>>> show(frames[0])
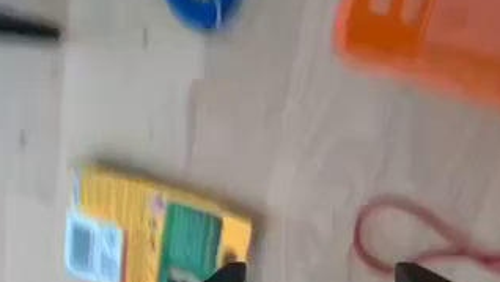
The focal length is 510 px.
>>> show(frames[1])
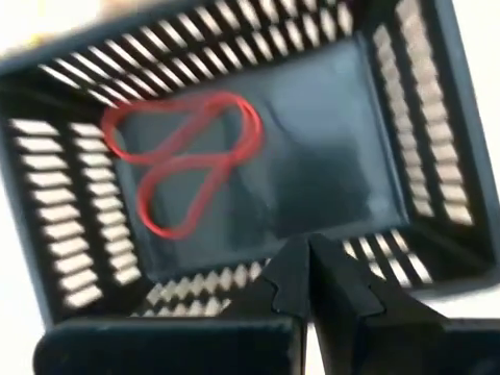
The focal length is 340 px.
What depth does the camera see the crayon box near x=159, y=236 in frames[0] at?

approx. 28 cm

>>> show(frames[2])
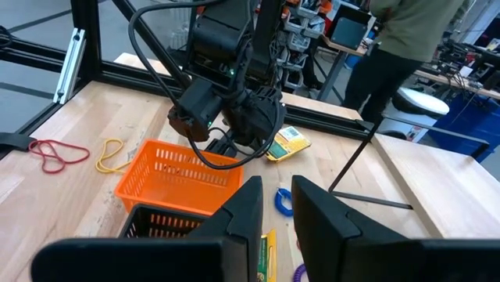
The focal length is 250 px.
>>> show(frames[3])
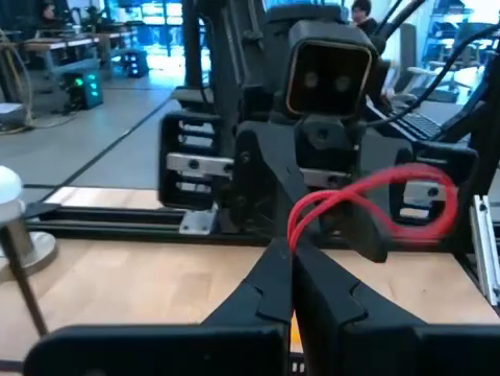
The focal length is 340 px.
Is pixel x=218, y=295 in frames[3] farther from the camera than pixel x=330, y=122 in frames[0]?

yes

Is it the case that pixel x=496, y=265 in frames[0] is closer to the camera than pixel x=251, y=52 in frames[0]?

yes

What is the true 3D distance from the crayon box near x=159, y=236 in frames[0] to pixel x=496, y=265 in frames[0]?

approx. 17 cm

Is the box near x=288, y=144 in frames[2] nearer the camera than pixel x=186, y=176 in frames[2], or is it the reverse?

pixel x=186, y=176 in frames[2]

